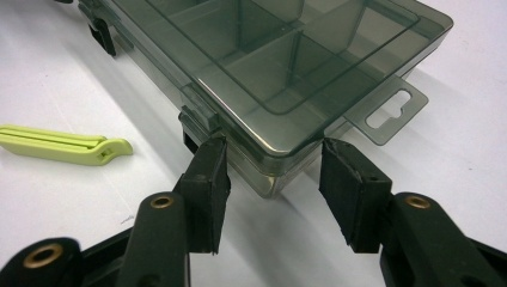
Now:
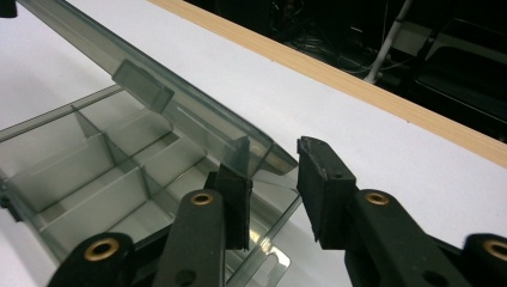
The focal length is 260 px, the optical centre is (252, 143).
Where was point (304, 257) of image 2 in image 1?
[421, 123]
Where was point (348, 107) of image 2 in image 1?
out of view
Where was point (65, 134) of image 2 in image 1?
out of view
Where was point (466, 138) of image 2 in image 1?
out of view
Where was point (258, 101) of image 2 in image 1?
out of view
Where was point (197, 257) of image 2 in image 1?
on the gripper
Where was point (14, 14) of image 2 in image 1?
moved
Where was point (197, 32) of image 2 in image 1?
out of view
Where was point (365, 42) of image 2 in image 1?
out of view
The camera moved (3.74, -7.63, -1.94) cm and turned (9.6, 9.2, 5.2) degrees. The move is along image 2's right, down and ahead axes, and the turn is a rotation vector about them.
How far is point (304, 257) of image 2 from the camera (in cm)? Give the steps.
Match in image 1: (421, 123)
Lens distortion: small
With the camera's turn undone = (421, 123) rotated by (-9.6, -9.2, -5.2) degrees = (366, 154)
Disparity in y = 154 - 257 = -103 px
Pixels from centre = 154 - 143 = 11 px
Depth = (focal length * move down - pixels from centre * move ahead) / disparity = (260 * (-7.63) - 11 * (-1.94)) / (-103) = (-1983.8 - (-21.34)) / (-103) = -1962.46 / (-103) = 19.1 cm
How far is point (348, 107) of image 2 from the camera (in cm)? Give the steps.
Match in image 1: out of view, so can't triangulate
Depth by eye ≈ 32.2 cm
